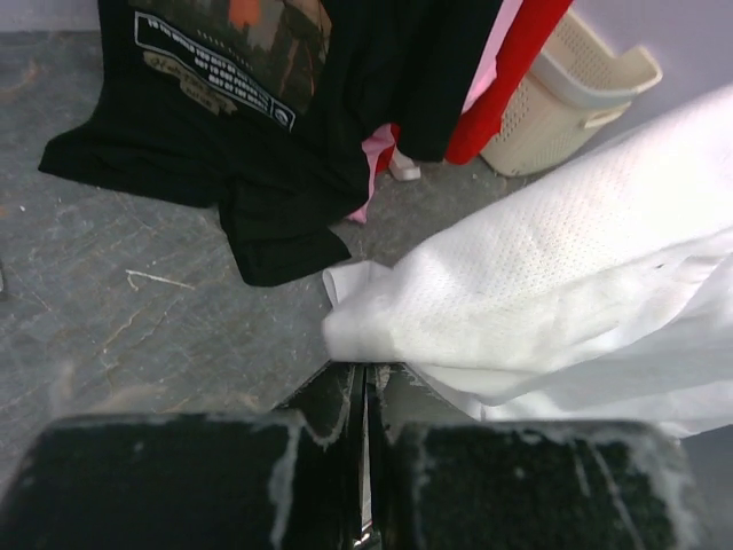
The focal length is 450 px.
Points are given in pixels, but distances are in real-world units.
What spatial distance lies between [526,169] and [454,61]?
1.275ft

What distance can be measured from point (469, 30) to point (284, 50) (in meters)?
0.200

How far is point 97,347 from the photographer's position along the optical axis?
1.370 feet

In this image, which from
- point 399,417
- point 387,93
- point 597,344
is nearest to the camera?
point 399,417

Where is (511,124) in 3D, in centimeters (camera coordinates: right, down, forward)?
(20.9, -22.7, 67.5)

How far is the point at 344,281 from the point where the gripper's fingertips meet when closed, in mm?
390

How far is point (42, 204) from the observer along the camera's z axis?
46.3 centimetres

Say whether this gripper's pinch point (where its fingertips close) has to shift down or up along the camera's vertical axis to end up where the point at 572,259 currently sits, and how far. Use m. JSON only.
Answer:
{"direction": "up", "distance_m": 0.023}

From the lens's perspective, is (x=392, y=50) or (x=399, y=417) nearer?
(x=399, y=417)

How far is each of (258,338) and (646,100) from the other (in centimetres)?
73.6

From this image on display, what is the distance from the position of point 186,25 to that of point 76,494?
574mm

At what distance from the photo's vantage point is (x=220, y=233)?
1.702 feet

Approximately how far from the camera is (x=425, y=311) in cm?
12.2

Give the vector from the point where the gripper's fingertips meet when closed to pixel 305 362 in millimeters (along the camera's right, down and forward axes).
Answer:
(-71, 76, 331)

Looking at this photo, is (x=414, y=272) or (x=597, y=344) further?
(x=597, y=344)

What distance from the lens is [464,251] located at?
13.1cm

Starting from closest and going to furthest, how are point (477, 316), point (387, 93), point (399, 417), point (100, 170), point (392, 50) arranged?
point (399, 417), point (477, 316), point (392, 50), point (387, 93), point (100, 170)

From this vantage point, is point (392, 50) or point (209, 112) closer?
point (392, 50)

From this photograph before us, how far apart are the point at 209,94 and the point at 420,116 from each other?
0.275m

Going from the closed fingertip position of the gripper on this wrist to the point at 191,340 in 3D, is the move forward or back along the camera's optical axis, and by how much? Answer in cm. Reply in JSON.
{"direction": "forward", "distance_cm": 30.1}

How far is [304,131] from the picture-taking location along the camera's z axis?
1.719 ft

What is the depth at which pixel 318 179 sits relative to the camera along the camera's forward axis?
21.09 inches

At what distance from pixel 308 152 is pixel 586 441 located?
53.4cm

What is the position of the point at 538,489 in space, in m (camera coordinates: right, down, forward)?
(0.011, 0.015, 0.030)

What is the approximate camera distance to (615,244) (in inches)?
5.02

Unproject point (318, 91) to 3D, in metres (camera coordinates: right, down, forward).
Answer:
(-0.056, -0.187, 0.455)

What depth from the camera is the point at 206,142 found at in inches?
20.76
